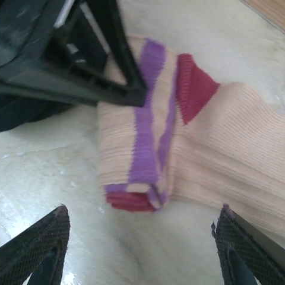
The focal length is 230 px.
1. Depth estimate for the spot at pixel [23, 238], please.
7cm.
2. distance the roll at [138, 148] and the spot at pixel [88, 201]
6cm.
3. Estimate how far from the lens the spot at pixel [29, 49] is.
6cm.
